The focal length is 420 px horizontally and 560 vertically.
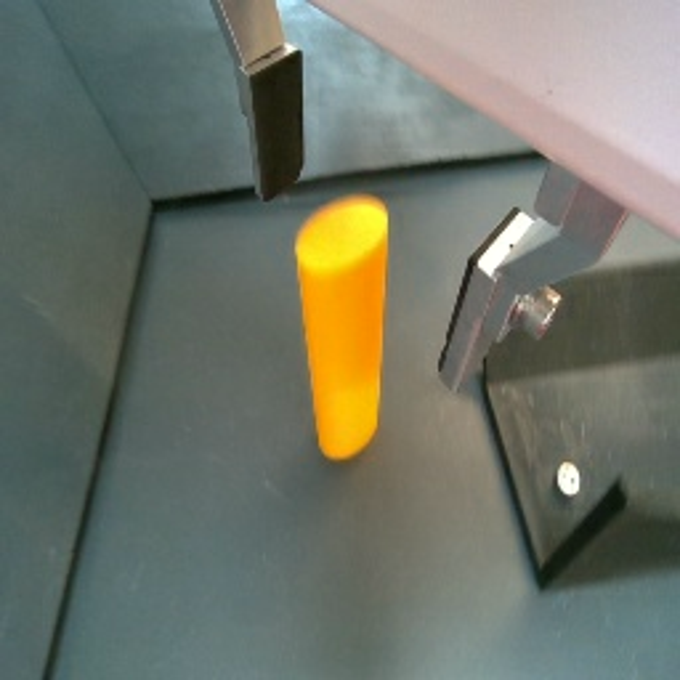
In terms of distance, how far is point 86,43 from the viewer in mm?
297

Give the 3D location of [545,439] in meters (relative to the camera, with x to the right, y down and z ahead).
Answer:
(0.106, 0.036, 0.204)

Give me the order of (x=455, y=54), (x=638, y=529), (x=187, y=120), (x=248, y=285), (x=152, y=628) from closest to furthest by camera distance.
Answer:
(x=455, y=54) < (x=638, y=529) < (x=152, y=628) < (x=248, y=285) < (x=187, y=120)

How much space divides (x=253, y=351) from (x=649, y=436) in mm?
210

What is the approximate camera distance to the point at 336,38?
0.980 feet

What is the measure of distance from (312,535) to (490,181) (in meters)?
0.235

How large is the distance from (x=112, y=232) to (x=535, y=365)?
0.866ft

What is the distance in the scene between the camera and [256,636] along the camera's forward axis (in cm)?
17.6

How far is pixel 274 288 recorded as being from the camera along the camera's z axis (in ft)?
0.891

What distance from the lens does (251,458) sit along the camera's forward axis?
21.6 cm

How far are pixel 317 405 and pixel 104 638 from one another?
11.9 cm

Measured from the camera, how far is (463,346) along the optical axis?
124 mm

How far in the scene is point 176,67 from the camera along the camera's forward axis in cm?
29.9

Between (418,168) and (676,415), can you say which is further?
(418,168)

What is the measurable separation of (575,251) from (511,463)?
0.130m

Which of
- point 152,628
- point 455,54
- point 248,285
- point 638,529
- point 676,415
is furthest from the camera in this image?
point 248,285

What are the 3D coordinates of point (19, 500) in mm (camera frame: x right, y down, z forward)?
(-137, 52, 181)

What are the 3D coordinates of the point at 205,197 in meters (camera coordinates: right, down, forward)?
(-0.097, -0.084, 0.320)

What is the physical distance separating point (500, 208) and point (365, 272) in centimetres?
20.0

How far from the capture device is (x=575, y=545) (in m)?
0.150

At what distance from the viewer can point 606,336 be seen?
219 millimetres

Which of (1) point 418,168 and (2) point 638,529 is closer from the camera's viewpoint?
(2) point 638,529

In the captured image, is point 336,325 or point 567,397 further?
point 567,397
